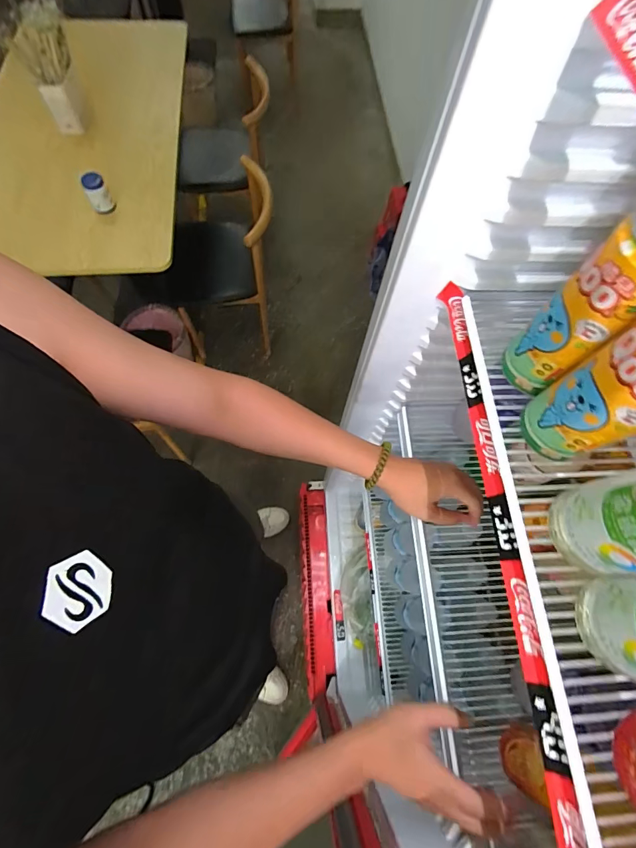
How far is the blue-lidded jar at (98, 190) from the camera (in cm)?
105.4
